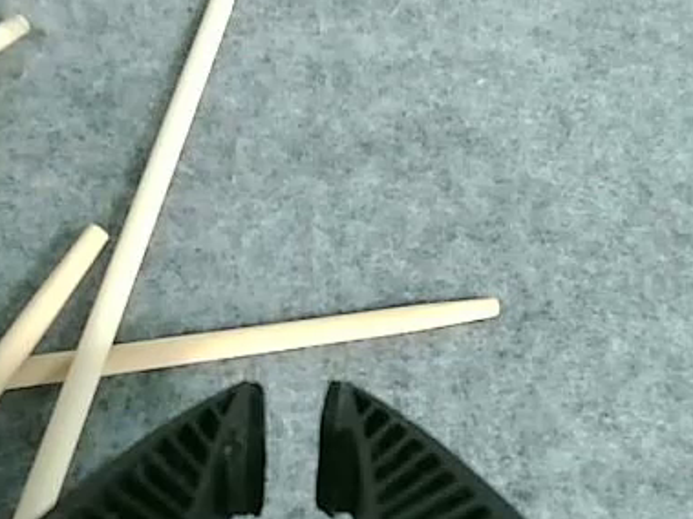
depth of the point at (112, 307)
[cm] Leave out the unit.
16.0
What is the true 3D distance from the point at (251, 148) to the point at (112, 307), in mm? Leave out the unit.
49
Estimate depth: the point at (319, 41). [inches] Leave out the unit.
8.0
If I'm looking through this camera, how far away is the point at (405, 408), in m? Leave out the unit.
0.171
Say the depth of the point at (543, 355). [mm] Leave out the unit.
184
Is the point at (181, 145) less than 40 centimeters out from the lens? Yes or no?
Yes
